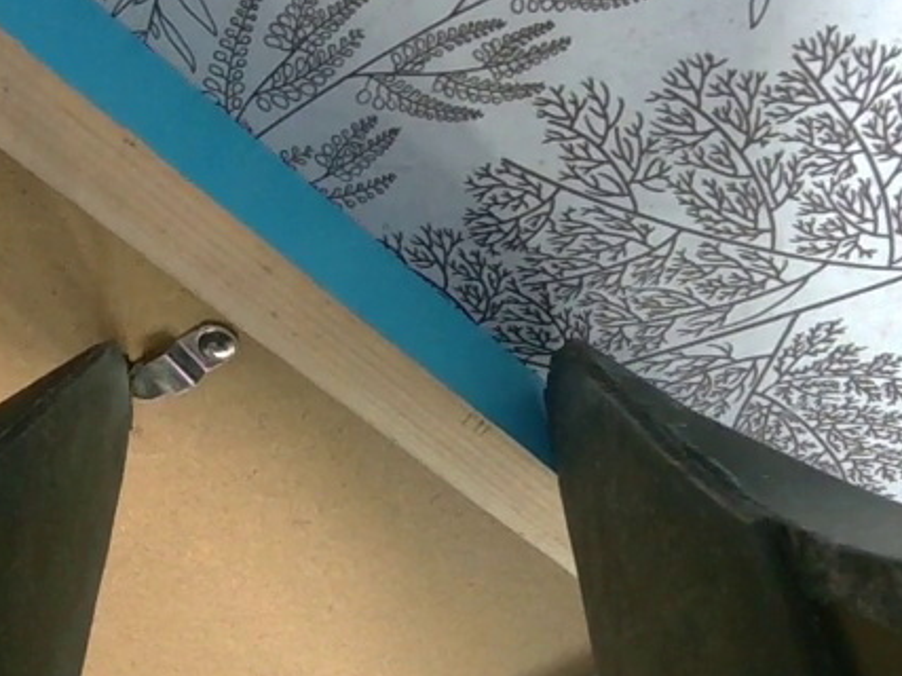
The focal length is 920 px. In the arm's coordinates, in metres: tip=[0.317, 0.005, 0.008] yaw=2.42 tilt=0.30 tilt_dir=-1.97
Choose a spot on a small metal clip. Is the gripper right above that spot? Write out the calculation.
Small metal clip: pixel (203, 349)
Where the gripper would land: (335, 361)
Offset right in the picture: about -0.021 m
Offset up in the picture: about 0.003 m
Picture right, in the arm's axes = (cos(yaw), sin(yaw)) = (cos(2.42), sin(2.42)) = (-0.751, 0.661)
Picture up, in the arm's axes = (-sin(yaw), cos(yaw)) = (-0.661, -0.751)
Move = offset right * picture right + offset up * picture up = -0.021 * (-0.751, 0.661) + 0.003 * (-0.661, -0.751) = (0.014, -0.016) m
Target = tip + move = (0.317, 0.005) + (0.014, -0.016) = (0.331, -0.011) m
Length of the move = sqrt(0.014^2 + (-0.016)^2) = 0.021 m
Lined up (within 0.02 m)? 0.021 >= 0.02, so no
